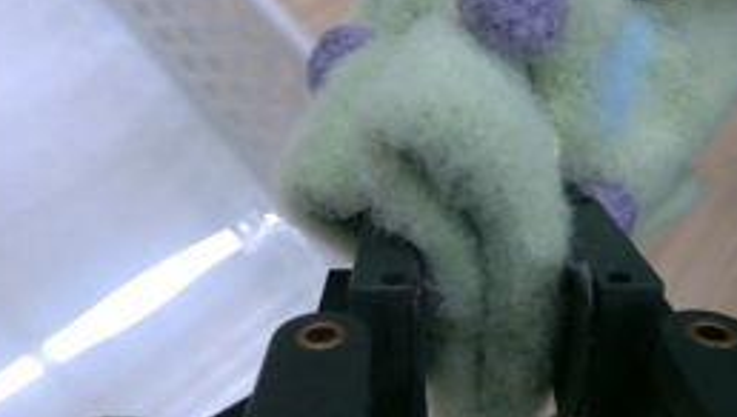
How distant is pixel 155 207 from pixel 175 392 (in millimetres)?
70

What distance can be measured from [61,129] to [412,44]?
0.204 meters

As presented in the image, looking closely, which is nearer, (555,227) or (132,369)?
(555,227)

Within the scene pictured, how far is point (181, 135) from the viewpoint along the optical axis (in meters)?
0.260

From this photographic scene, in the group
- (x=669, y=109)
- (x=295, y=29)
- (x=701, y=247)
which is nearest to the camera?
(x=669, y=109)

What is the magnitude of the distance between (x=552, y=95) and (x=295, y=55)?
4.83 inches

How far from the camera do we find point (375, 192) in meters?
0.085

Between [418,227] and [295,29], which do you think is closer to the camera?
[418,227]

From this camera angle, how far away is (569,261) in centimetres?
8.0

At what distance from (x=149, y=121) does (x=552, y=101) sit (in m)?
0.208

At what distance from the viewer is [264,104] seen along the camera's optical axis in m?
0.223

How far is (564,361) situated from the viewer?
8.1cm

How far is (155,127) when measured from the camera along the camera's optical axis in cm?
25.9

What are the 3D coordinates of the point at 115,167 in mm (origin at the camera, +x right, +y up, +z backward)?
(-96, 16, -247)

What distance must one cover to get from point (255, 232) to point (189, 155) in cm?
4.2

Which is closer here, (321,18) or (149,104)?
(149,104)

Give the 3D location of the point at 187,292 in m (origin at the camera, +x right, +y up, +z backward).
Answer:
(-0.065, -0.030, -0.233)

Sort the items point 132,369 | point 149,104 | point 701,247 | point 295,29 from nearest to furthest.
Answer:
point 295,29 < point 132,369 < point 149,104 < point 701,247

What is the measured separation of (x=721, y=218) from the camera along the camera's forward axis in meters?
0.314

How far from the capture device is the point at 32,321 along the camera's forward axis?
216 mm

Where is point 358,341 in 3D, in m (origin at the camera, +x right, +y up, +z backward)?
(-0.001, -0.014, -0.067)

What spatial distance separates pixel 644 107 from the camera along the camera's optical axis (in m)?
0.092

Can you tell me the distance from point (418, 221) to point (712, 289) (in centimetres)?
26.9
